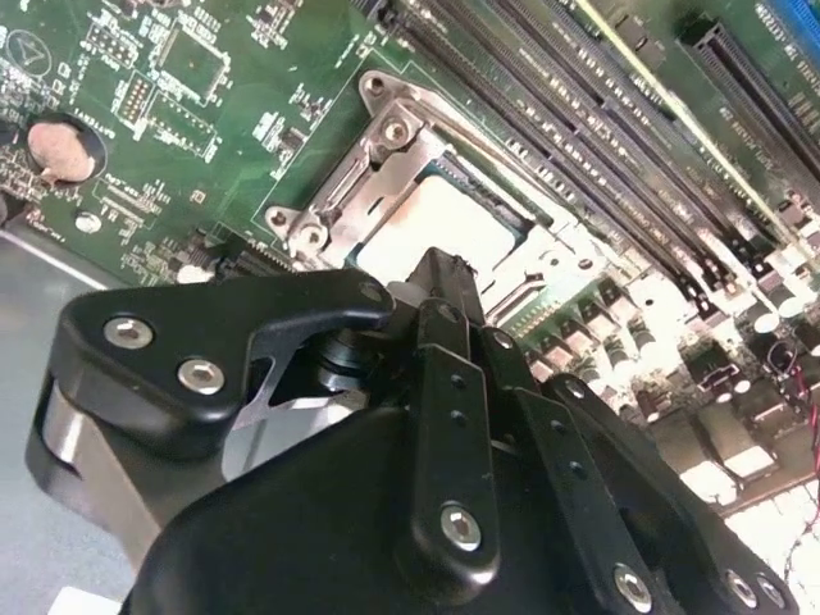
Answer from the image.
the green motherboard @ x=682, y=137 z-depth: 15 cm
